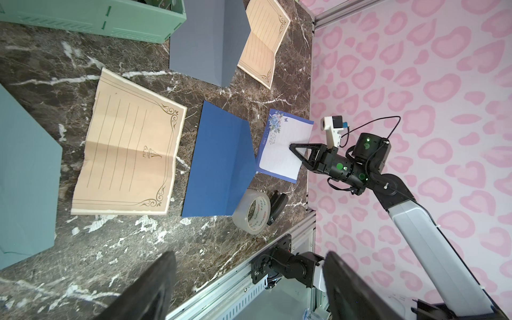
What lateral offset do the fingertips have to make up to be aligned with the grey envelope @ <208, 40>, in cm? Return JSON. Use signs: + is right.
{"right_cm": -8.1}
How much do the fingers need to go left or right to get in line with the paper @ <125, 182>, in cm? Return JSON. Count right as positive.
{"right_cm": -18.5}
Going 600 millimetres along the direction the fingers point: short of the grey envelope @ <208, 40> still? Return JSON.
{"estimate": false}
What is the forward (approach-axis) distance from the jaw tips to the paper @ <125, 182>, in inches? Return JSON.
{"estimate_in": 6.3}
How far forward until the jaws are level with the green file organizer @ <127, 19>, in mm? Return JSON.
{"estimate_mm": 201}
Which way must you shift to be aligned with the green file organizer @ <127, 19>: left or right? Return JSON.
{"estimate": "left"}
